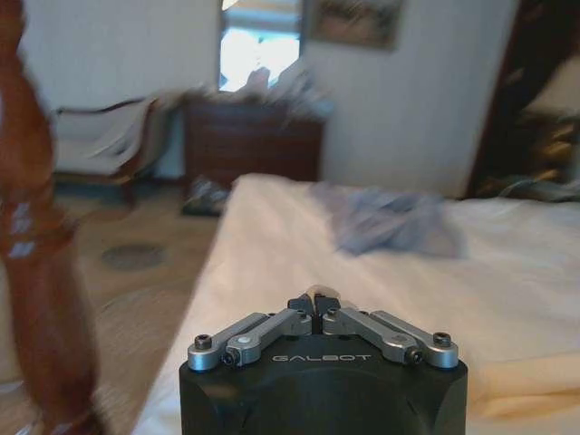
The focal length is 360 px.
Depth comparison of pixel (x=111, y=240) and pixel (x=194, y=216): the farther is pixel (x=194, y=216).
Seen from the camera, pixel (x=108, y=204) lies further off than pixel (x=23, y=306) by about 2.35 m.
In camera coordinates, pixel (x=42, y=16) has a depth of 2.90 m.
